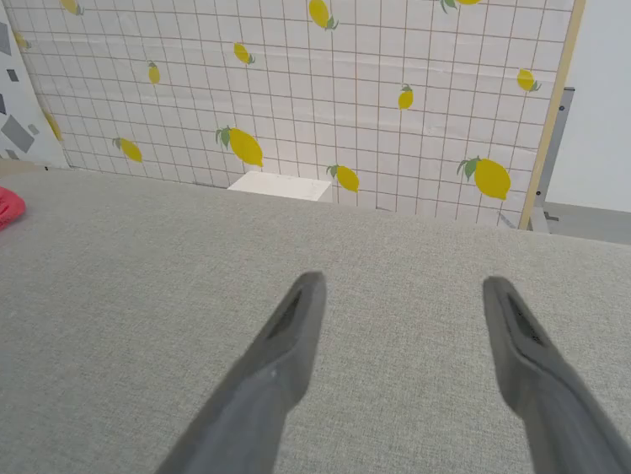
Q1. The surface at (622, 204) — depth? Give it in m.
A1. 0.964m.

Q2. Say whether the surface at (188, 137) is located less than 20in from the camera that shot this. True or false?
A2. False.

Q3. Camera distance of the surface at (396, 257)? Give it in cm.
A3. 37.2cm.

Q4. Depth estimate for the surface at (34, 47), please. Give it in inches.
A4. 45.0in.

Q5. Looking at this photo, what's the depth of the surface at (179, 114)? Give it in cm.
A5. 110.0cm.

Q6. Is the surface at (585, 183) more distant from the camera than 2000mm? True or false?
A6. False.

